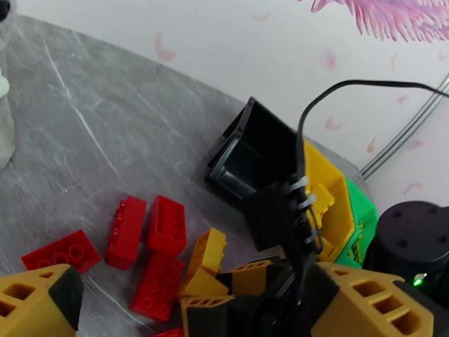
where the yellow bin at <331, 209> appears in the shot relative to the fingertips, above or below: above
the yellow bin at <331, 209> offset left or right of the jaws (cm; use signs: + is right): 24.2
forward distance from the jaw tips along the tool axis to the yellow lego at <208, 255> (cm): 11.3
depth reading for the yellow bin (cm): 41.1
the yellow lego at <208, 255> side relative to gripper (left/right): right
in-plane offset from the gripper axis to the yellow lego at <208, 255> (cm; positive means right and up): [1.2, -11.8]
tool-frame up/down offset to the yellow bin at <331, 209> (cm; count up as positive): -19.4
